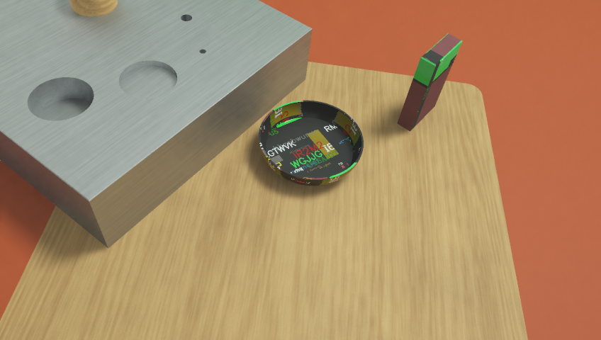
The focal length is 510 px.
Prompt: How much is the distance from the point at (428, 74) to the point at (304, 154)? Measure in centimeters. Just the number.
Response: 10.9

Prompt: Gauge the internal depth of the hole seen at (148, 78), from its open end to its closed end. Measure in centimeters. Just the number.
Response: 0.5

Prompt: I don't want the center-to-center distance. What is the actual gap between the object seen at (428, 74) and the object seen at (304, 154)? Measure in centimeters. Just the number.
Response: 4.4

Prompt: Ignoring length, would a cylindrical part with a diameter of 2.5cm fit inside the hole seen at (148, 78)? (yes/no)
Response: Yes

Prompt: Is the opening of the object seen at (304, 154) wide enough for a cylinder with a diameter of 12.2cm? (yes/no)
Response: No

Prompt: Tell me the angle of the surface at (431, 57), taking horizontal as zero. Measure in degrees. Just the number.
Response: 1

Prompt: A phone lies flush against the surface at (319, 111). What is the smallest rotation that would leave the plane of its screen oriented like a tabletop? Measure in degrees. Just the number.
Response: 70

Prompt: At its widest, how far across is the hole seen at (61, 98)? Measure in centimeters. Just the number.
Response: 4.1

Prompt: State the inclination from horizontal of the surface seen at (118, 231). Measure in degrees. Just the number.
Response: 90

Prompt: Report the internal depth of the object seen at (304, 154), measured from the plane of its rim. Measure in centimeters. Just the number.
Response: 1.4

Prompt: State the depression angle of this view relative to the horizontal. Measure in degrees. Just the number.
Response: 52

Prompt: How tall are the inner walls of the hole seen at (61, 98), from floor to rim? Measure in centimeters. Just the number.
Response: 2.0

